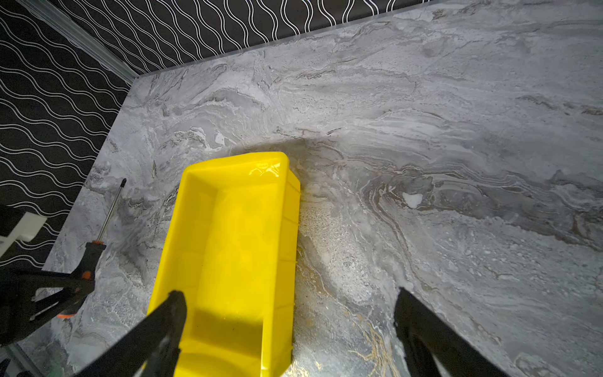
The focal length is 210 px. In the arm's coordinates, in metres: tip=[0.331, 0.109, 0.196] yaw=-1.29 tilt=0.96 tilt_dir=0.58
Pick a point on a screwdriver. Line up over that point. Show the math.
Screwdriver: pixel (95, 248)
Spot straight below the gripper: (351, 292)
Gap right in the picture ≈ -0.363 m
Gap up in the picture ≈ 0.059 m
Picture right, in the arm's axes = (cos(yaw), sin(yaw)) = (cos(-1.29), sin(-1.29)) = (0.277, -0.961)
Picture up, in the arm's axes = (-sin(yaw), cos(yaw)) = (0.961, 0.277)
Move = gap right * picture right + gap up * picture up = -0.363 * (0.277, -0.961) + 0.059 * (0.961, 0.277) = (-0.044, 0.365) m
Goal = tip + move = (0.331, 0.109) + (-0.044, 0.365) = (0.287, 0.474) m
Length of the move = sqrt((-0.044)^2 + 0.365^2) = 0.368 m
Lined up to begin with (within 0.02 m)? 0.368 >= 0.02, so no
